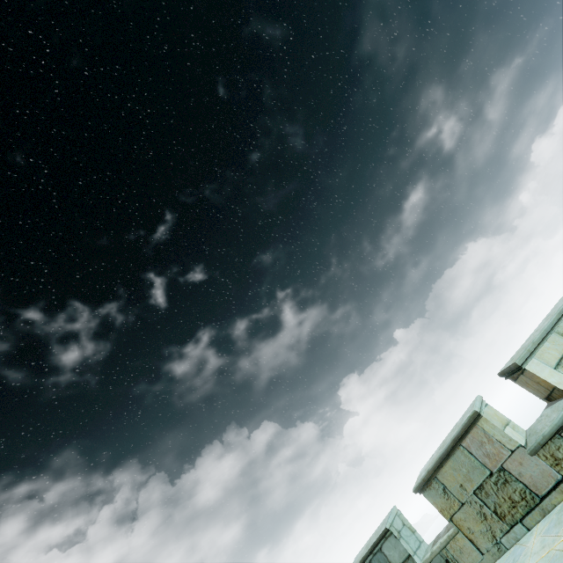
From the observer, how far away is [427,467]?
5.83 m

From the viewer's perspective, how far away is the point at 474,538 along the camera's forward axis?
5.07 metres

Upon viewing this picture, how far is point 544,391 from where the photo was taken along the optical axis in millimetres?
4918

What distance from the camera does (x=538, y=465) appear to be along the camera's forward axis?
14.5 feet

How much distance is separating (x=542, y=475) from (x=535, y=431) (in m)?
0.62

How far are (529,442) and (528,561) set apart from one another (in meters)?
1.56

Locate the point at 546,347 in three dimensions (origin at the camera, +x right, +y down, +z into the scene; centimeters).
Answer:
(484, 120, 514)

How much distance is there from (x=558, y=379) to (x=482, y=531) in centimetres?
300

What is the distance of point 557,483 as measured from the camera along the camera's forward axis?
4266 millimetres

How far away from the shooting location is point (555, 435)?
429cm

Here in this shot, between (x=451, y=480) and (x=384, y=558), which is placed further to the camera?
(x=384, y=558)

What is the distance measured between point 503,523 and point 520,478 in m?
0.90

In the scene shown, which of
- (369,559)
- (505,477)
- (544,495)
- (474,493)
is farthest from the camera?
(369,559)

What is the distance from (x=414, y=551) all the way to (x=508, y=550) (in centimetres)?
208

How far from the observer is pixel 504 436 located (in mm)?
4742

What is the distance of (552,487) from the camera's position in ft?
14.1

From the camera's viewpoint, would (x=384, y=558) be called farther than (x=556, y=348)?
Yes

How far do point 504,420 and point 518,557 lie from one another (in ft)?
6.16

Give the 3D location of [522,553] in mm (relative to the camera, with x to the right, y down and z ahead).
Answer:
(3559, 4012, 4148)

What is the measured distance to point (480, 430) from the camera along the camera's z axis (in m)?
5.00

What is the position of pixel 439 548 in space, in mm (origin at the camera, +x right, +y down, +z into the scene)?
(3083, 5213, 5496)

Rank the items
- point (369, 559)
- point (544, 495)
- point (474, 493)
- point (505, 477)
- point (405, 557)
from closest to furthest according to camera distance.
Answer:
point (544, 495) < point (505, 477) < point (474, 493) < point (405, 557) < point (369, 559)
